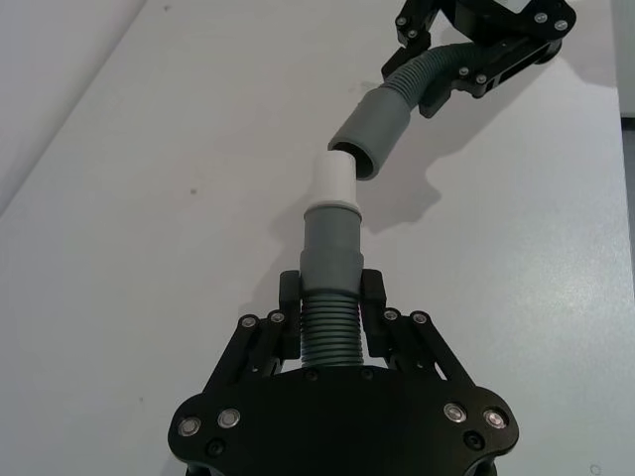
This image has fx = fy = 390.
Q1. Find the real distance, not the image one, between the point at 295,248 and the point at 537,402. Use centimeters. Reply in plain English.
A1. A straight line from the point at 295,248 to the point at 537,402 would be 17.8 cm long.

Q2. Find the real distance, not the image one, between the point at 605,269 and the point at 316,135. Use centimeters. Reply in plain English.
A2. A straight line from the point at 605,269 to the point at 316,135 would be 24.7 cm long.

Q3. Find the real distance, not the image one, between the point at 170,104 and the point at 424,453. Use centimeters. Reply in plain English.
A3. A straight line from the point at 170,104 to the point at 424,453 would be 35.8 cm long.

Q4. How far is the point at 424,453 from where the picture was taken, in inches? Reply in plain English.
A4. Along the camera's viewing axis, the point at 424,453 is 3.6 in out.

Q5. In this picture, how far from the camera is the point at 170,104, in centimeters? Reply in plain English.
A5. In this image, the depth of the point at 170,104 is roughly 35.9 cm.

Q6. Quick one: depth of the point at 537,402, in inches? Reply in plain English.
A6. The point at 537,402 appears at a camera distance of 8.9 in.

